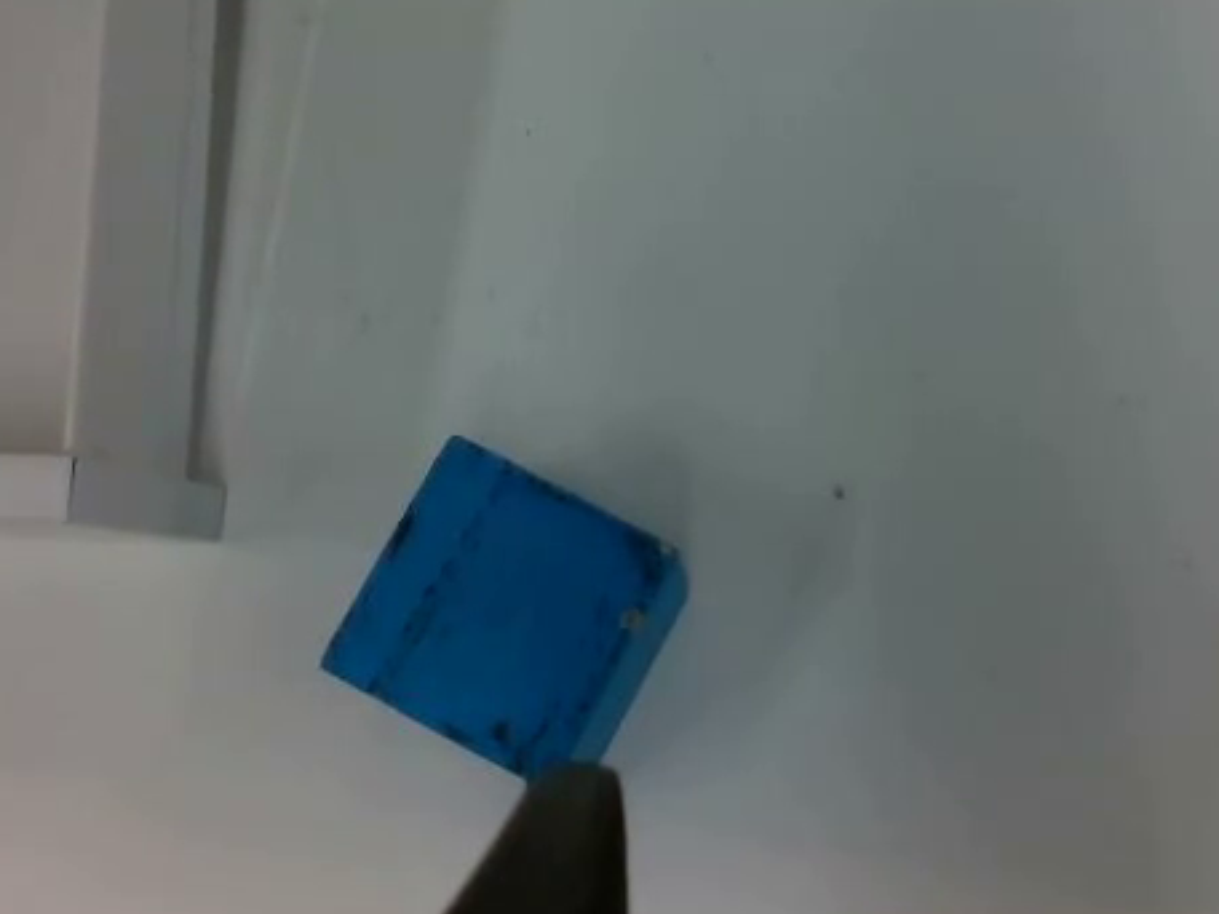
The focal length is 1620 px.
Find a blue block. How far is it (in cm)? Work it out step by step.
Pixel: (511, 618)
Opposite edges: (446, 736), (573, 498)
Apparent size = √((573 - 446)² + (736 - 498)²) = 270 px
True size ≈ 4.8 cm
Distance from the camera = focal length × true size / apparent size = 1620 × 4.8 / 270 = 28.8 cm
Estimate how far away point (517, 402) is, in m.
0.35
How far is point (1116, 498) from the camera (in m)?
0.34
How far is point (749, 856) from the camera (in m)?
0.33
